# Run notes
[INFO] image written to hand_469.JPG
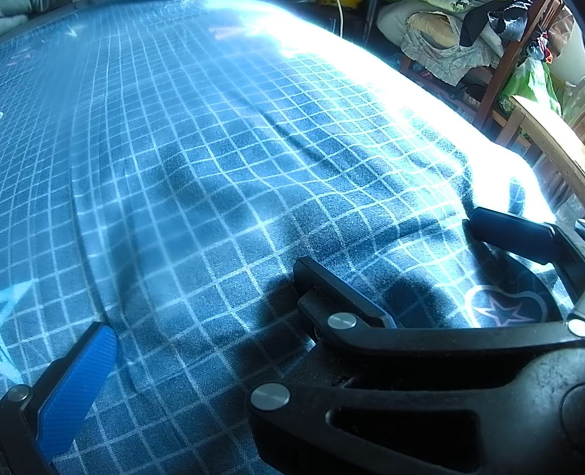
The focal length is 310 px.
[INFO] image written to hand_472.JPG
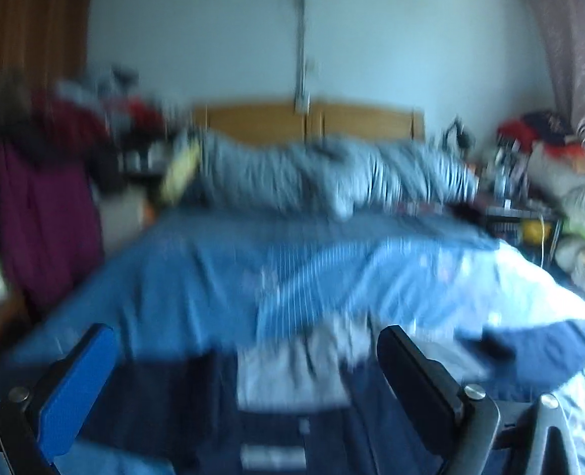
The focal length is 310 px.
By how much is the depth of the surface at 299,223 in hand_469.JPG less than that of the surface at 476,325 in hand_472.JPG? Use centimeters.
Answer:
59.3
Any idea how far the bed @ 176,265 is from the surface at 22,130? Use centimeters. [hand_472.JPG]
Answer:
66.3
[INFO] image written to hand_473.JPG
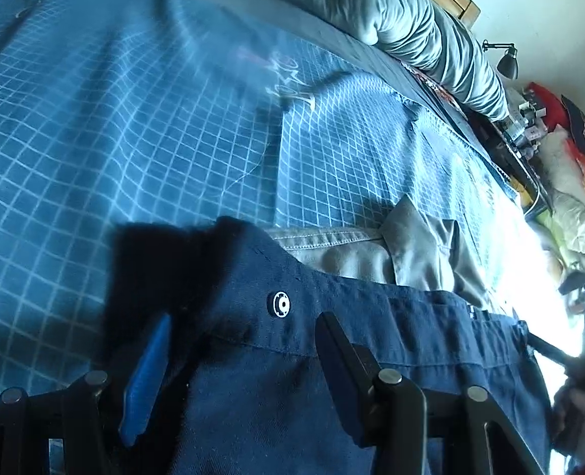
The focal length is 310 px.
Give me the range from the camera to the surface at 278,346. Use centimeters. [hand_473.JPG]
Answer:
14.0
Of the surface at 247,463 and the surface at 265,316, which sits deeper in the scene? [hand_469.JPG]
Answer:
surface at 265,316
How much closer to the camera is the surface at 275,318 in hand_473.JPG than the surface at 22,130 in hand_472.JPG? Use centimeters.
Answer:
48.2
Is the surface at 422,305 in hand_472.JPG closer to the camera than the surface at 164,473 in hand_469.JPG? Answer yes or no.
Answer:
No.
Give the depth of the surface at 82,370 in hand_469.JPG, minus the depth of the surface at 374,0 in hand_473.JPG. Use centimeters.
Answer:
-63.6
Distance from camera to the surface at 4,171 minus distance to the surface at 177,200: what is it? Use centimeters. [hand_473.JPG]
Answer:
-6.8
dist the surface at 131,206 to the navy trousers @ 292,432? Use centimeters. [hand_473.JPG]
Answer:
14.1
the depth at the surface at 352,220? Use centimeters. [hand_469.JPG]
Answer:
10.5
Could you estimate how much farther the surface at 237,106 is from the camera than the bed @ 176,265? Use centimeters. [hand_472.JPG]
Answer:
84.3
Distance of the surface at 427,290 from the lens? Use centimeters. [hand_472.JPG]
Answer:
87.5
